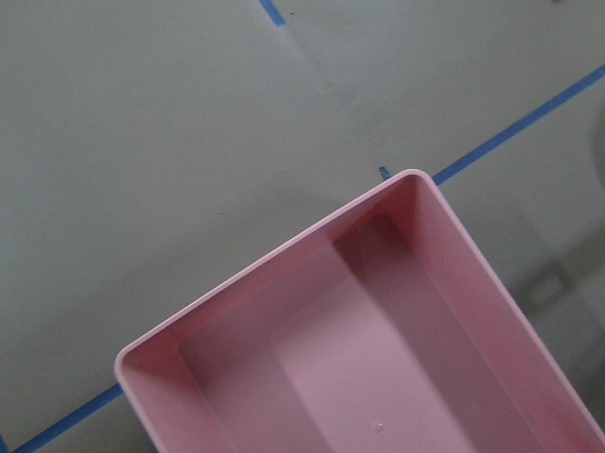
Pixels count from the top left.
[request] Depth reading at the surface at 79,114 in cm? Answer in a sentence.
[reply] Its depth is about 40.3 centimetres.
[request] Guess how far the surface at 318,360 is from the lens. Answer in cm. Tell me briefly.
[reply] Looks like 37.4 centimetres.
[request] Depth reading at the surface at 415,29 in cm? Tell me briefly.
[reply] Somewhere near 42.0 centimetres.
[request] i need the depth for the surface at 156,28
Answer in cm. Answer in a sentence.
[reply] It's 41.5 centimetres away.
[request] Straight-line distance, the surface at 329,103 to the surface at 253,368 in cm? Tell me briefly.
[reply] Estimated: 24.7 centimetres.
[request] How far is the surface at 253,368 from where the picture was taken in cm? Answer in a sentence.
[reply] The surface at 253,368 sits about 37.2 centimetres away.
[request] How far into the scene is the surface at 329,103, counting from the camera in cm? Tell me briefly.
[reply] Depth: 40.9 centimetres.
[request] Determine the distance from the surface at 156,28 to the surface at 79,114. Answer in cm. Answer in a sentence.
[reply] It's about 10.8 centimetres.
